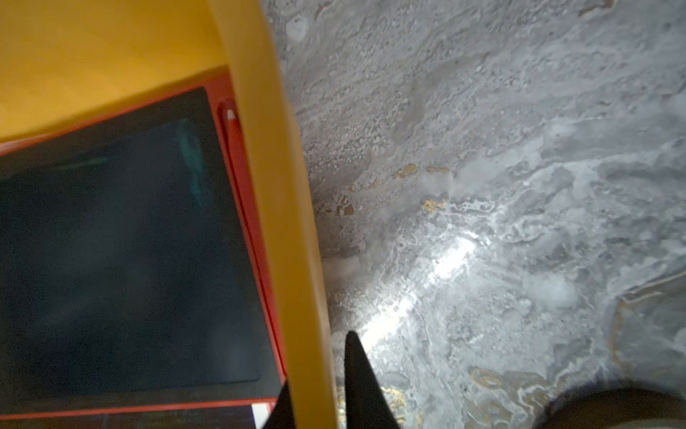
**Question:** The spot at x=582, y=152 is how far from the camera?
[1] 10.8 cm
[2] 6.6 cm
[3] 17.7 cm
**Answer:** [1] 10.8 cm

**Question:** The spot at x=564, y=36 or the spot at x=475, y=376: which one is farther away from the camera?
[1] the spot at x=564, y=36
[2] the spot at x=475, y=376
**Answer:** [2] the spot at x=475, y=376

**Question:** quick check: the spot at x=354, y=89 or the spot at x=212, y=403 closer to cam?
[1] the spot at x=212, y=403
[2] the spot at x=354, y=89
**Answer:** [2] the spot at x=354, y=89

**Question:** please estimate depth for the spot at x=395, y=334
[1] 13.1 cm
[2] 8.7 cm
**Answer:** [1] 13.1 cm

